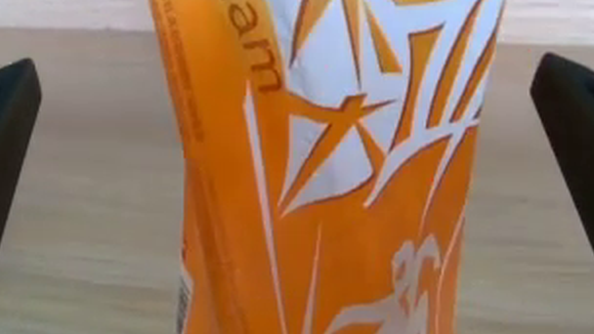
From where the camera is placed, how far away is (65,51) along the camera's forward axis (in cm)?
41.5

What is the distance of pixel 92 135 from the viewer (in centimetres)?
32.3

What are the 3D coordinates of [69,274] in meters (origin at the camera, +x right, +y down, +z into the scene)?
(-0.085, 0.040, 0.239)

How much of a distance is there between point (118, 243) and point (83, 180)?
0.050m

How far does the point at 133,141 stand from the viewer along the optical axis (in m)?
0.320

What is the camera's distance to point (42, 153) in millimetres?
309

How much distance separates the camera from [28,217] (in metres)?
0.267

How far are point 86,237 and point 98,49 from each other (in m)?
0.200

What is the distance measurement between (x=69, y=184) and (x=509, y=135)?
211 mm

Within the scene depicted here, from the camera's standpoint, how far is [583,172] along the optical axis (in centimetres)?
10.9

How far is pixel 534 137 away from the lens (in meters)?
0.319

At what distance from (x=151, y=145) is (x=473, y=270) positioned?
0.162 m

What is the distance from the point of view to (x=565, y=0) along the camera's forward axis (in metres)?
0.403

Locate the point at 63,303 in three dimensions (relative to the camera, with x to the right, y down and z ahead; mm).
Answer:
(-83, 49, 227)

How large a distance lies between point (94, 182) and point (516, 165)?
192 millimetres

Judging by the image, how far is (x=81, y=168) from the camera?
0.297 m

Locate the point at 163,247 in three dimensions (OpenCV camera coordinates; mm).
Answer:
(-53, 32, 253)
